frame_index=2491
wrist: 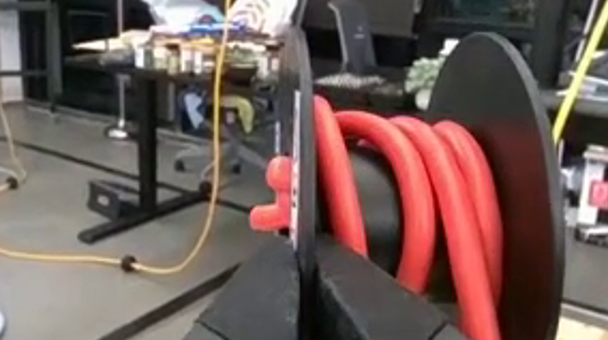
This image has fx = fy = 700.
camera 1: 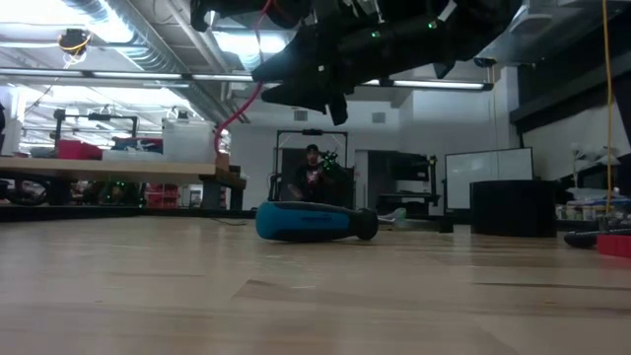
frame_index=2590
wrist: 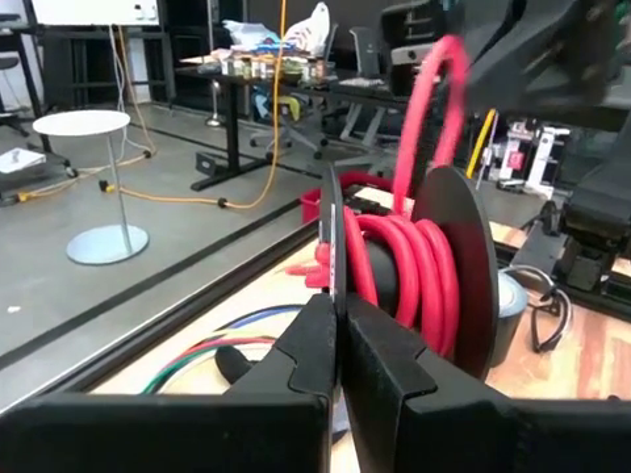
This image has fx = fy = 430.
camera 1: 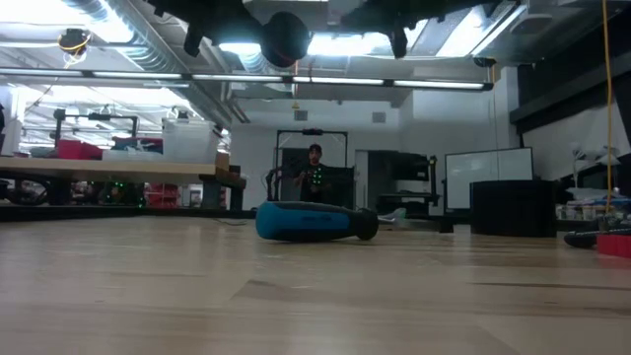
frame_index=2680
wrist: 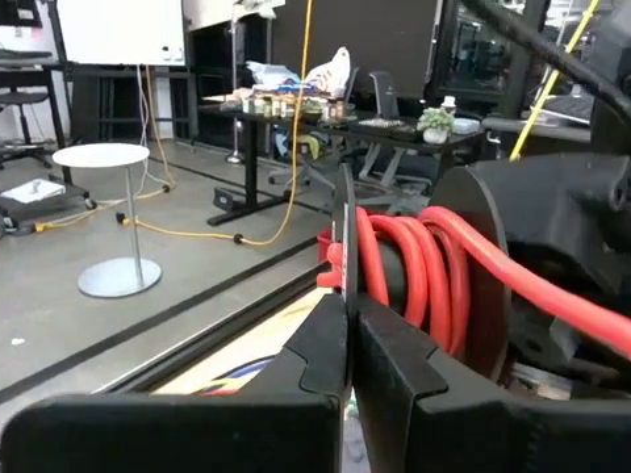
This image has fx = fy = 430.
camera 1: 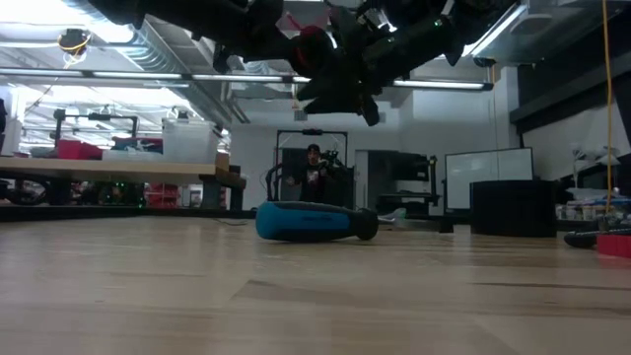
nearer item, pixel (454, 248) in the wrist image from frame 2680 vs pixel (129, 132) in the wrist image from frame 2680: pixel (454, 248) in the wrist image from frame 2680
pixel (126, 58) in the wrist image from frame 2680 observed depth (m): 3.94
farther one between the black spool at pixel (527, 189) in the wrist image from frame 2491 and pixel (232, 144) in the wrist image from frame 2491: pixel (232, 144) in the wrist image from frame 2491
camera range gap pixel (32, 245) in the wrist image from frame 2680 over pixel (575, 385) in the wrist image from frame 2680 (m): 2.37
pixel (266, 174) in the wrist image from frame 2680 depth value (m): 3.95
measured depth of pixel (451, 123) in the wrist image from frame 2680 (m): 1.91
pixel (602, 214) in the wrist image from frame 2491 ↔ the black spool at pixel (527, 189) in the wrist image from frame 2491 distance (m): 3.46
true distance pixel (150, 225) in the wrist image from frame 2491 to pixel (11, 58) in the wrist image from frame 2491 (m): 2.82
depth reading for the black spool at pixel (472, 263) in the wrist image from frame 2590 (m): 0.11
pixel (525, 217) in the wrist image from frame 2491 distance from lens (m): 0.12
